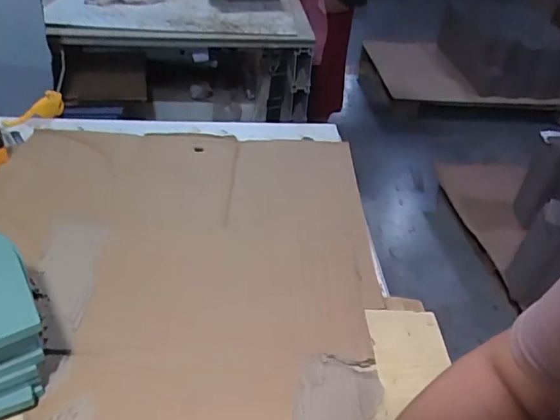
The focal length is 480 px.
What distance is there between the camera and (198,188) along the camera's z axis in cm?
91.1

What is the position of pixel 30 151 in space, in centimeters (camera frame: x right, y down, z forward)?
(-46.0, -10.8, 87.3)

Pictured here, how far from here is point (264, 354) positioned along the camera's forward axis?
572mm

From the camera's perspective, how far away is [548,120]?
2542 millimetres

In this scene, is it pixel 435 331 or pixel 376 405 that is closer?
pixel 376 405

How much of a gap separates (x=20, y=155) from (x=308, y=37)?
0.787m

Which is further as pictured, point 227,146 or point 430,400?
point 227,146

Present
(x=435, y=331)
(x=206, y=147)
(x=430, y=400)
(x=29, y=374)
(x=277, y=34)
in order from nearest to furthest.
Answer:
(x=430, y=400) → (x=29, y=374) → (x=435, y=331) → (x=206, y=147) → (x=277, y=34)

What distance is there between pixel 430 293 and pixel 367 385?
4.936 ft

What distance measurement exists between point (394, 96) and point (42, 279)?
2182mm

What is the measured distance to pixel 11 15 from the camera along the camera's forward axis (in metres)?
1.082

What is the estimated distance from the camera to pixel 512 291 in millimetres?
1814

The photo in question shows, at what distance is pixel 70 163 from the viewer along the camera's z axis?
876mm

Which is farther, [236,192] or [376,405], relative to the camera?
[236,192]

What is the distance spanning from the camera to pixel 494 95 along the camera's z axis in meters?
2.412

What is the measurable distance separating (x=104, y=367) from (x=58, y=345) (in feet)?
0.202

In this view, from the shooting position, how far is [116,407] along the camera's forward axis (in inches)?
19.43

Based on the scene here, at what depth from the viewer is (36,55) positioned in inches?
46.74

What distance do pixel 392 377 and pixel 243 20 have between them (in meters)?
1.070

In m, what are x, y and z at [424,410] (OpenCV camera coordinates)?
(0.105, 0.145, 0.357)

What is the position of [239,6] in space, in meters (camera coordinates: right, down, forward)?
(-0.113, -0.571, 1.330)

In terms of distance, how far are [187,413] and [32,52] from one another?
1041mm

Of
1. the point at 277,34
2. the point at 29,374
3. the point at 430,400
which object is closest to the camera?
the point at 430,400
